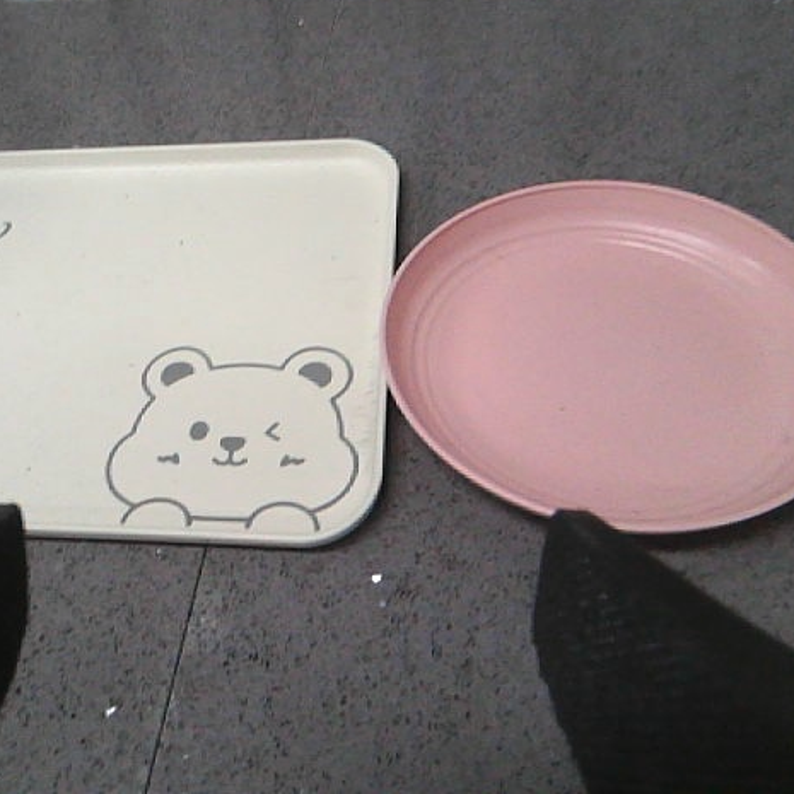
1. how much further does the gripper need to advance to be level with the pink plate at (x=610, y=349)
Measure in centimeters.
Something like 26.9 cm.
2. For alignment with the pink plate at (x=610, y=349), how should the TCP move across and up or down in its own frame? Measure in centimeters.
It's 15.2 cm to the right and 6.8 cm down.
